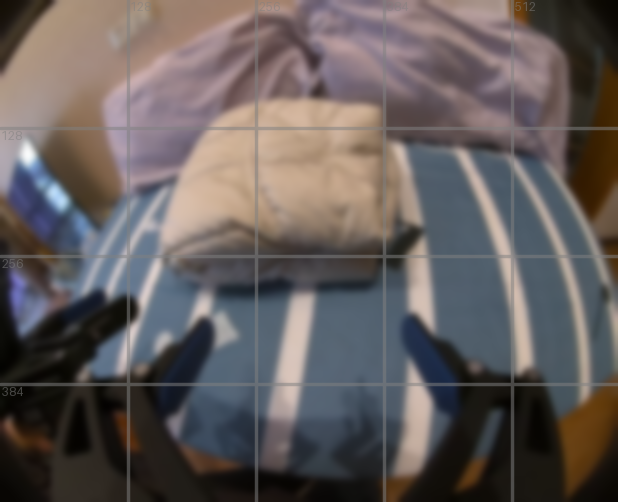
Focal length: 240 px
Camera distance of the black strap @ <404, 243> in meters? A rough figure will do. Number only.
0.28

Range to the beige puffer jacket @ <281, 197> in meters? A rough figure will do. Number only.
0.20

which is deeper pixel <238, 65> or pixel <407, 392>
pixel <238, 65>

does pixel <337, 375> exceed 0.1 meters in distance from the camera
yes

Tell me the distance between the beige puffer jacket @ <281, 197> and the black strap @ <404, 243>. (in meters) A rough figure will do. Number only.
0.17

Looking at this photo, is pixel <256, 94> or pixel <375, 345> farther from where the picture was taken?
pixel <256, 94>

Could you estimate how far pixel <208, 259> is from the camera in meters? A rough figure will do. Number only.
0.23

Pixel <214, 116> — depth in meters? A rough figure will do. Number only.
0.40

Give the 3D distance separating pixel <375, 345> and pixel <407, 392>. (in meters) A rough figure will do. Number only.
0.06

